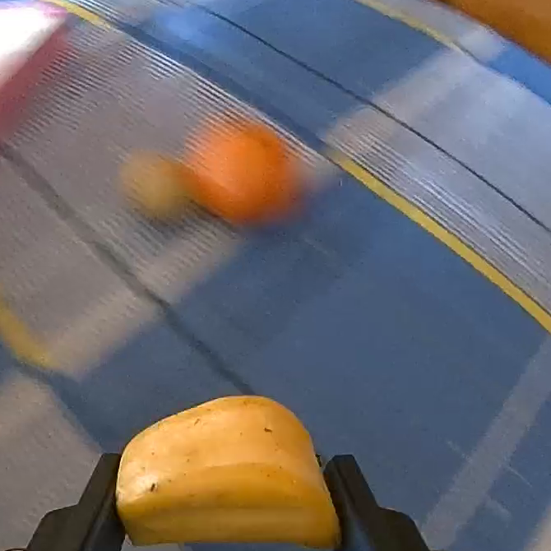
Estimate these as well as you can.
Discarding the one that sits higher in the picture, which of the yellow fruit wedge or the small yellow fruit seen at <152, 181> is kept? Answer: the yellow fruit wedge
To centre the small yellow fruit seen at <152, 181> in the next shot, should the wrist yaw right or left? Answer: left
If this photo were flipped upside down, would the small yellow fruit seen at <152, 181> appear above the yellow fruit wedge? Answer: no
If a torch held at the camera lights two identical objects, which ends up lit more strongly, the yellow fruit wedge or the small yellow fruit seen at <152, 181>? Answer: the yellow fruit wedge
